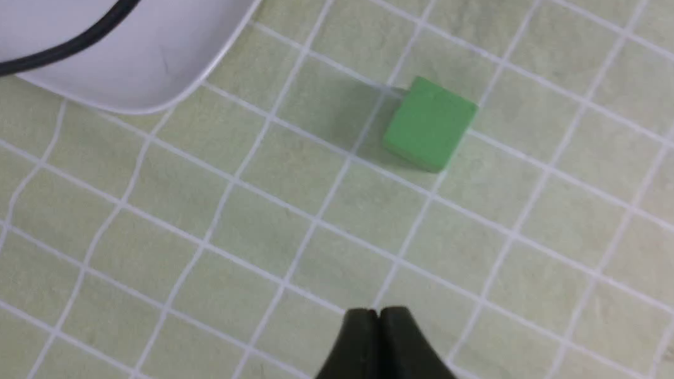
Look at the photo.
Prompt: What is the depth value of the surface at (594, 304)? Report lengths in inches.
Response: Close to 11.7 inches.

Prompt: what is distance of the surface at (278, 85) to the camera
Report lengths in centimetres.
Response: Depth: 31.1 centimetres.

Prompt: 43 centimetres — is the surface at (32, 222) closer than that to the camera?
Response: Yes.

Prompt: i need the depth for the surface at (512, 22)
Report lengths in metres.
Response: Depth: 0.305 metres.

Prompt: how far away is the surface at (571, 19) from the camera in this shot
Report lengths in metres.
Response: 0.303 metres or so.

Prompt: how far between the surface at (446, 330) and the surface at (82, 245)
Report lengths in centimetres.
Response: About 19.9 centimetres apart.

